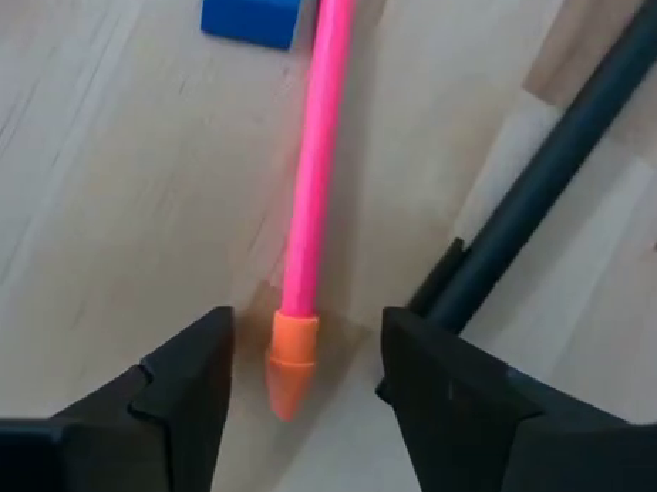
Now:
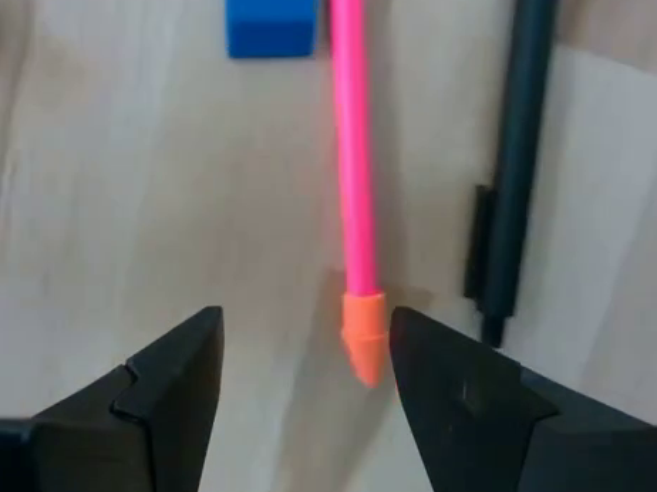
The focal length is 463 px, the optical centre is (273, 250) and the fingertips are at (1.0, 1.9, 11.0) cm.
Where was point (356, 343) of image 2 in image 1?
[280, 369]
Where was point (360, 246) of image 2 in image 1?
[303, 263]
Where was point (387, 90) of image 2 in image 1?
[361, 105]
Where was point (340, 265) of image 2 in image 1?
[276, 282]
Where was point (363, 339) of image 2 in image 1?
[289, 364]
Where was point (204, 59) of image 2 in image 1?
[175, 24]
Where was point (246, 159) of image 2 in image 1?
[194, 155]
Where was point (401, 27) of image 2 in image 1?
[389, 43]
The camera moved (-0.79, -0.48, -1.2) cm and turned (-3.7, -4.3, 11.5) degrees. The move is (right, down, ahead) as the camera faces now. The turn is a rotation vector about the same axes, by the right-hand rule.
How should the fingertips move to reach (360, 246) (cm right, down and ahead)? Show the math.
Match in image 1: (303, 263)
Lens distortion: small
Without the rotation = (303, 263) rotated by (3.7, 4.3, -11.5) degrees = (337, 223)
Parallax in x = 337 - 360 = -23 px
Pixels from centre = 337 - 273 = 64 px
Depth = (focal length * move right - pixels from centre * move ahead) / parallax = (463 * (-0.79) - 64 * (-1.2)) / (-23) = (-365.77 - (-76.8)) / (-23) = -288.97 / (-23) = 12.6 cm
Right of the camera = (x - centre x) * depth / focal length = (360 - 273) * 12.6 / 463 = 2.4 cm
Down from the camera = (y - centre y) * depth / focal length = (246 - 250) * 12.6 / 463 = -0.1 cm
Offset = (right, down, depth) - fingertips = (2.4, -0.1, 12.6) - (1.0, 1.9, 11.0) = (1.4, -2.0, 1.6) cm
Between the fingers? no
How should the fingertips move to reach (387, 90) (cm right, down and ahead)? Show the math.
Match in image 1: (361, 105)
Lens distortion: small
Without the rotation = (361, 105) rotated by (3.7, 4.3, -11.5) degrees = (365, 50)
Parallax in y = 50 - 90 = -40 px
Pixels from centre = 50 - 250 = -200 px
Depth = (focal length * move down - pixels from centre * move ahead) / parallax = (463 * (-0.48) - (-200) * (-1.2)) / (-40) = (-222.24 - 240) / (-40) = -462.24 / (-40) = 11.6 cm
Right of the camera = (x - centre x) * depth / focal length = (387 - 273) * 11.6 / 463 = 2.9 cm
Down from the camera = (y - centre y) * depth / focal length = (90 - 250) * 11.6 / 463 = -4.0 cm
Offset = (right, down, depth) - fingertips = (2.9, -4.0, 11.6) - (1.0, 1.9, 11.0) = (1.9, -5.9, 0.6) cm
Between the fingers? no
